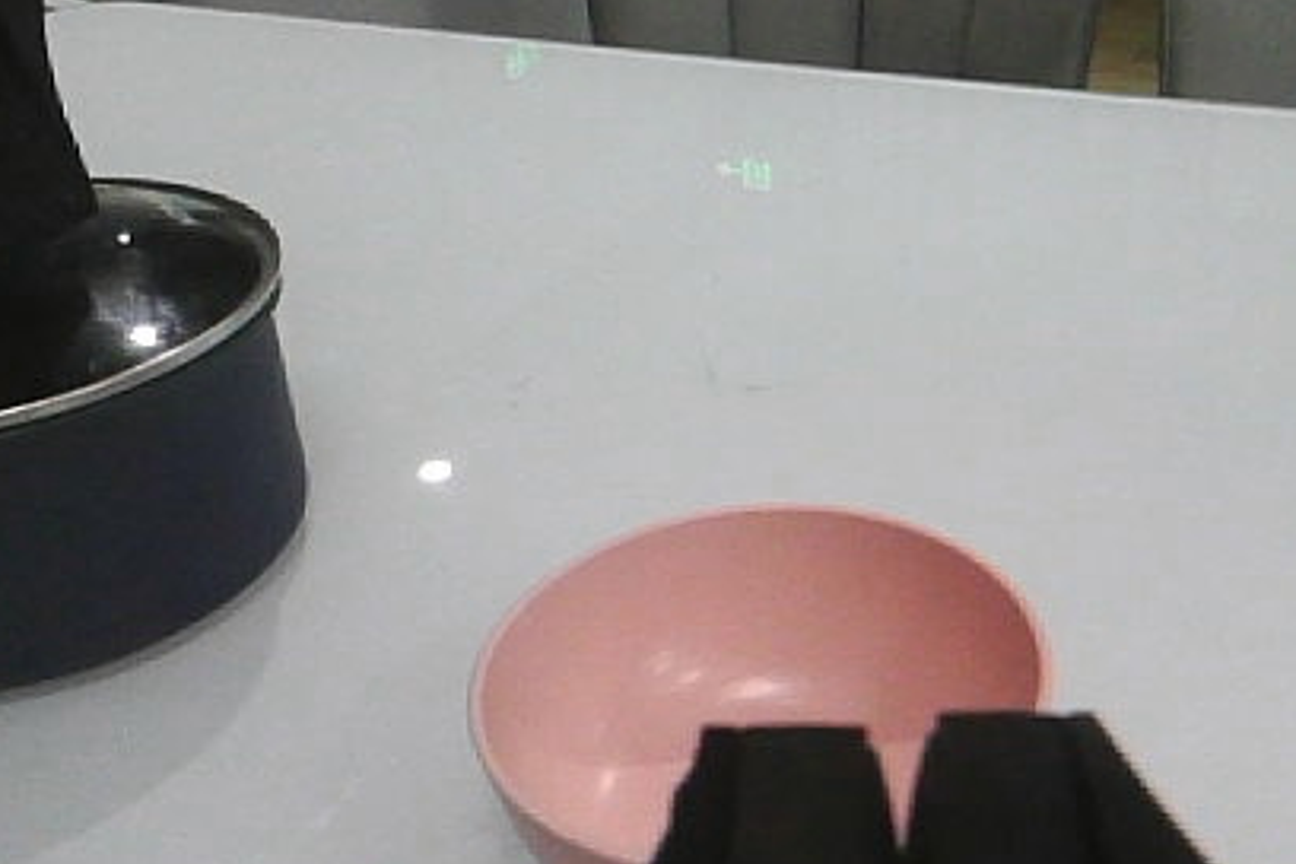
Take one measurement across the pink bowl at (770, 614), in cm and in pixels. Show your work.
True size: about 13.3 cm
Edges: (485, 762), (1020, 601)
Size in pixels = sqrt((1020 - 485)^2 + (762 - 601)^2) = 559 px
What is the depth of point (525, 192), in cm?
78.8
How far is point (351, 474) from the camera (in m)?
0.551
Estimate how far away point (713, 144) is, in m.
0.844
